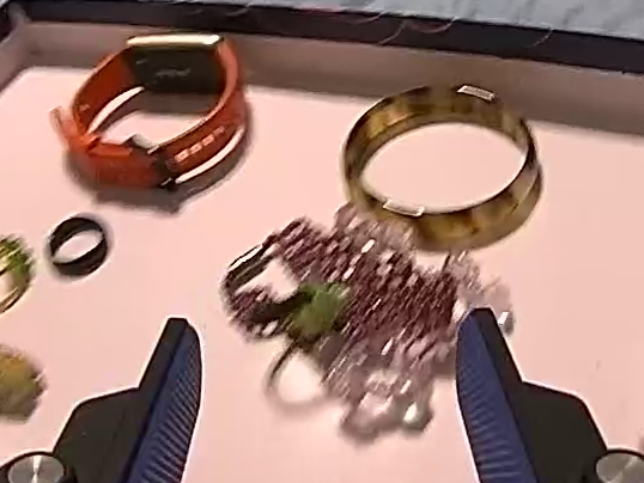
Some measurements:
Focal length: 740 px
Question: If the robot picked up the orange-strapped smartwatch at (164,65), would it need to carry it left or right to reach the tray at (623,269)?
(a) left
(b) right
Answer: b

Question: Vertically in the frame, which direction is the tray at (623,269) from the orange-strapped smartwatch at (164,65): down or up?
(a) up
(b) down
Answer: b

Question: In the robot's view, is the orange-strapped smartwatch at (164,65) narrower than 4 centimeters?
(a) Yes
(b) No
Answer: b

